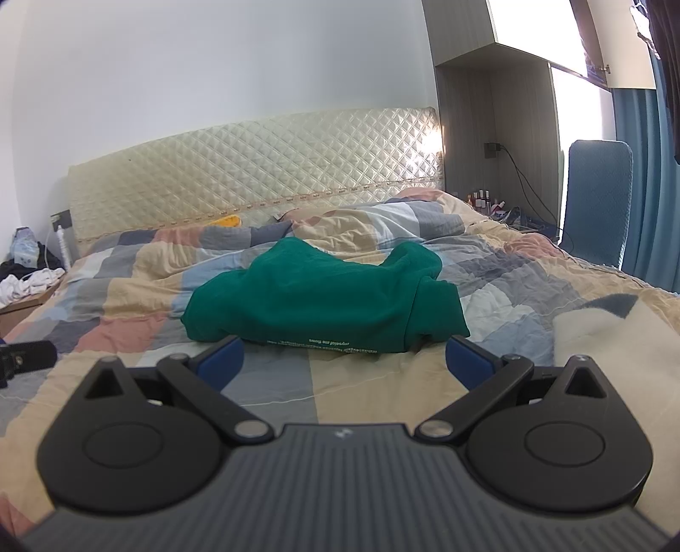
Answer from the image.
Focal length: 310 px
The blue chair at (595, 203) lies at roughly 104.4 centimeters from the camera.
Between the point at (305, 136) and the crumpled green garment at (322, 297), the lens is nearest to the crumpled green garment at (322, 297).
The distance from the camera to the point at (150, 94) is 111.1 centimeters.
